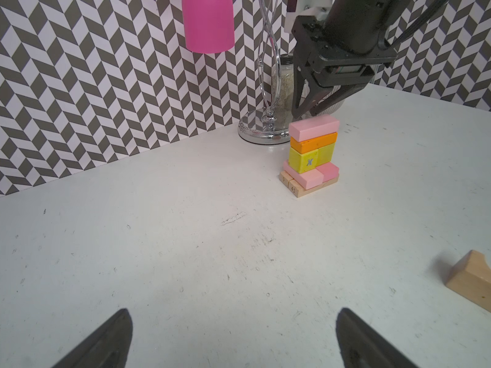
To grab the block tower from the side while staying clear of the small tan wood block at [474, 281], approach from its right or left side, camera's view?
Left.
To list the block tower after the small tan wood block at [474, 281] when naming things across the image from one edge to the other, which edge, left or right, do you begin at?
Right.
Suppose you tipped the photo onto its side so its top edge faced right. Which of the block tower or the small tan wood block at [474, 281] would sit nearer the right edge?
The block tower.
